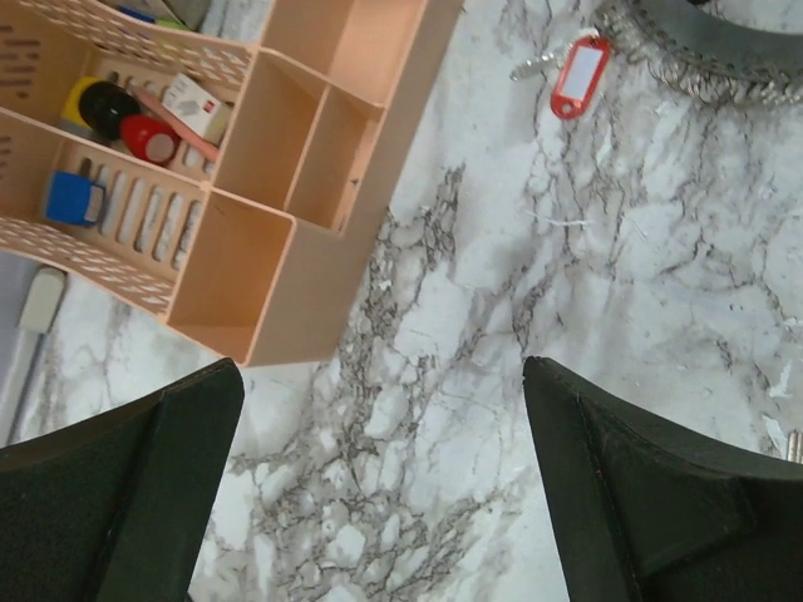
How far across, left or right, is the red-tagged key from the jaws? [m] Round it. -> 0.11 metres right
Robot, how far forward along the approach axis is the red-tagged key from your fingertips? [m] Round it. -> 0.21 metres
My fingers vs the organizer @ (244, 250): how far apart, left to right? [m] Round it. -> 0.09 metres left
